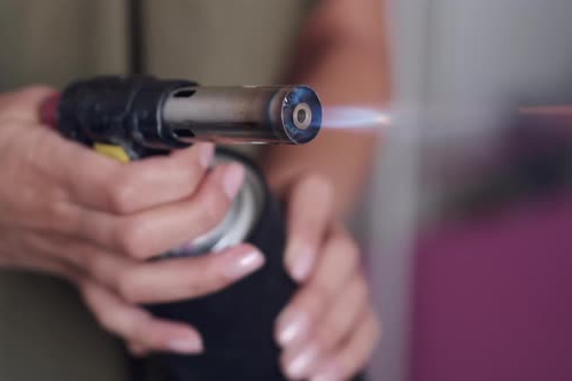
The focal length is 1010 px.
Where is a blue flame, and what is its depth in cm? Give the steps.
Position in the image: (355, 118)
Opposite edges: (323, 117), (389, 118)
Size in the image = √((389 - 323)² + (118 - 117)²) = 66 px
True size ≈ 2.7 cm
Distance from the camera = focal length × true size / size in the image = 1010 × 2.7 / 66 = 41.3 cm
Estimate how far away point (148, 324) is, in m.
0.557
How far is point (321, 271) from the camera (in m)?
0.572
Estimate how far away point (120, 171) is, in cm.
48.0
